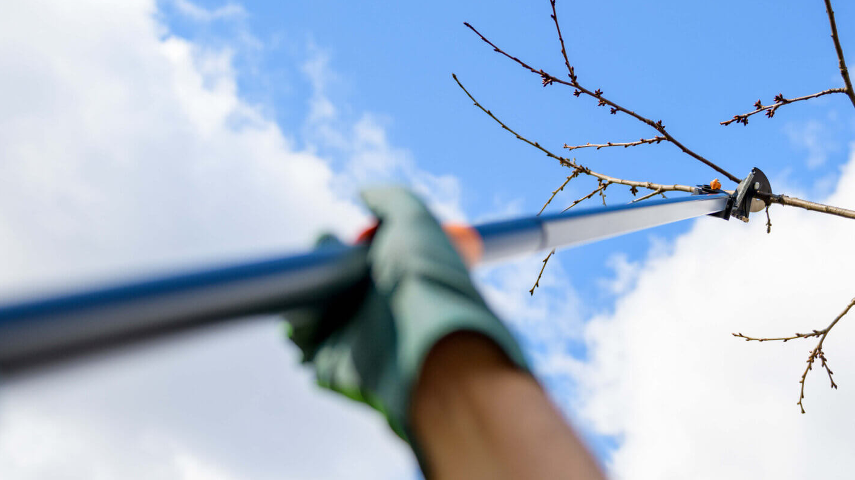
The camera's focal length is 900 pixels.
- What's the minimum gripper opening that fits around the green glove seen at (396, 312)? Give it in cm. No need to be exact. Answer in a sentence.
- The real-world width of the green glove seen at (396, 312) is close to 11 centimetres.
- How far away from the viewer does the green glove seen at (396, 312) sit? Give it in cm. No need to be exact. Answer in a sentence.
- The camera sees the green glove seen at (396, 312) at a depth of 50 centimetres.
